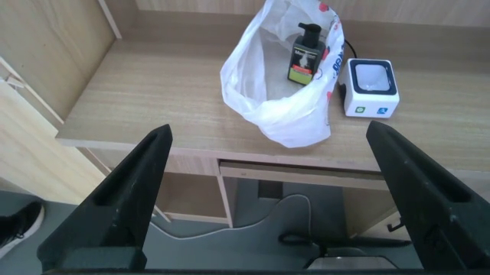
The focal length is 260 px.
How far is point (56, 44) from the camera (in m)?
0.511
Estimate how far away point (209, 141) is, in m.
0.495
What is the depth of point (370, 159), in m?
0.479
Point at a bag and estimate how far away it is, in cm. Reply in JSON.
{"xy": [283, 105], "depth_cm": 42.2}
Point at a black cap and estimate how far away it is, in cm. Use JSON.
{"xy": [311, 27], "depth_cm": 48.3}
